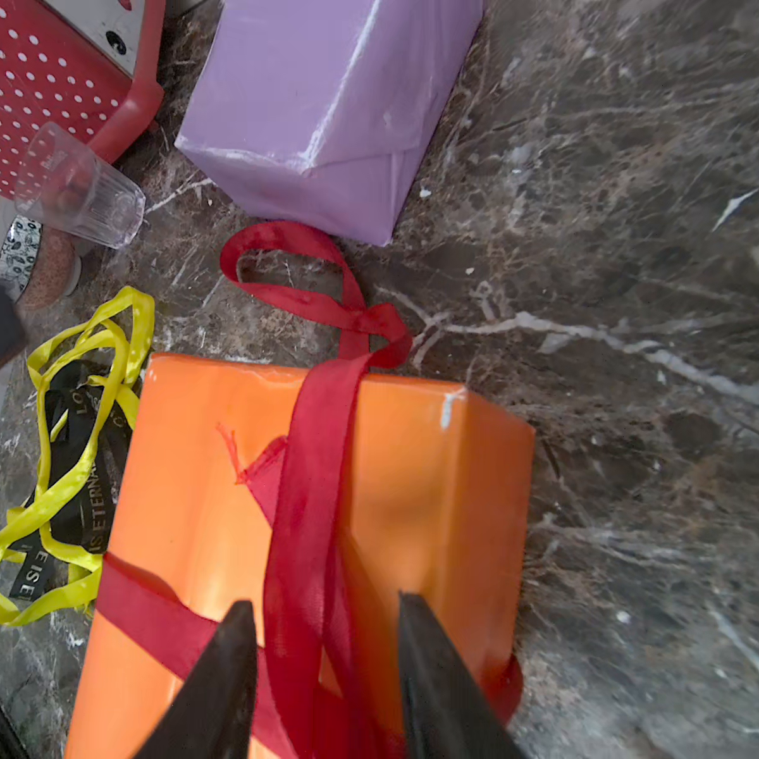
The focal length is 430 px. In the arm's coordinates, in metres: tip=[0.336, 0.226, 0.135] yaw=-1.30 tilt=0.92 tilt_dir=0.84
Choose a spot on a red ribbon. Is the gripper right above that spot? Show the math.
Red ribbon: pixel (311, 498)
Where the gripper would land: (362, 606)
Gap right in the picture ≈ -0.011 m
Gap up in the picture ≈ 0.024 m
Picture right, in the arm's axes = (cos(yaw), sin(yaw)) = (cos(-1.30), sin(-1.30)) = (0.267, -0.964)
Picture up, in the arm's axes = (-sin(yaw), cos(yaw)) = (0.964, 0.267)
Move = gap right × picture right + gap up × picture up = -0.011 × (0.267, -0.964) + 0.024 × (0.964, 0.267) = (0.020, 0.017) m
Goal = tip + move = (0.336, 0.226) + (0.020, 0.017) = (0.356, 0.243) m
Distance to move = √(0.020² + 0.017²) = 0.026 m
Lined up (within 0.02 m)? 0.026 ≥ 0.02, so no
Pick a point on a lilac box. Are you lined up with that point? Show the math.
Lilac box: pixel (326, 97)
Where the gripper would land: (362, 606)
Gap right in the picture ≈ -0.032 m
Gap up in the picture ≈ 0.192 m
Picture right, in the arm's axes = (cos(yaw), sin(yaw)) = (cos(-1.30), sin(-1.30)) = (0.267, -0.964)
Picture up, in the arm's axes = (-sin(yaw), cos(yaw)) = (0.964, 0.267)
Move = gap right × picture right + gap up × picture up = -0.032 × (0.267, -0.964) + 0.192 × (0.964, 0.267) = (0.177, 0.082) m
Goal = tip + move = (0.336, 0.226) + (0.177, 0.082) = (0.513, 0.308) m
Distance to move = √(0.177² + 0.082²) = 0.195 m
Lined up (within 0.02 m)? 0.195 ≥ 0.02, so no
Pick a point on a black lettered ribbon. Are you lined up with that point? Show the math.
Black lettered ribbon: pixel (88, 493)
Where the gripper would land: (362, 606)
Gap right in the picture ≈ -0.329 m
Gap up in the picture ≈ 0.029 m
Picture right, in the arm's axes = (cos(yaw), sin(yaw)) = (cos(-1.30), sin(-1.30)) = (0.267, -0.964)
Picture up, in the arm's axes = (-sin(yaw), cos(yaw)) = (0.964, 0.267)
Move = gap right × picture right + gap up × picture up = -0.329 × (0.267, -0.964) + 0.029 × (0.964, 0.267) = (-0.060, 0.325) m
Goal = tip + move = (0.336, 0.226) + (-0.060, 0.325) = (0.276, 0.551) m
Distance to move = √((-0.060)² + 0.325²) = 0.330 m
Lined up (within 0.02 m)? 0.330 ≥ 0.02, so no
